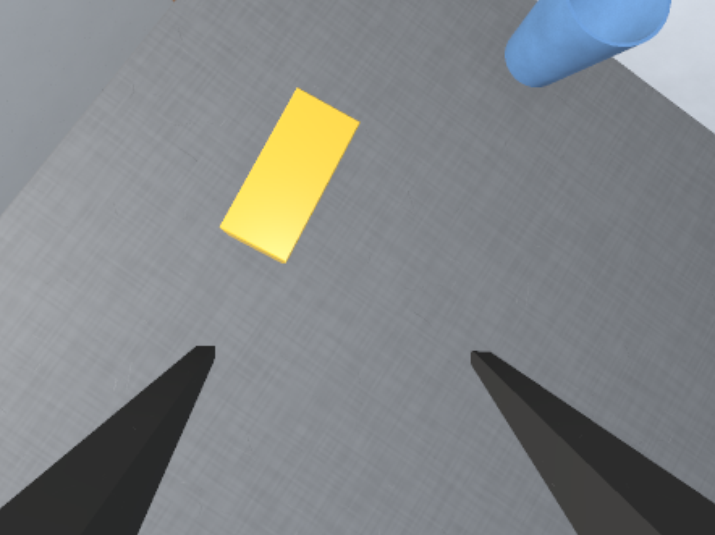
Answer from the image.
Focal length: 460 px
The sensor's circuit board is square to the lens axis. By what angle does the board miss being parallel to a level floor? 11°
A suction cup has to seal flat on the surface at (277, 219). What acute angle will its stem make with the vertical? 0°
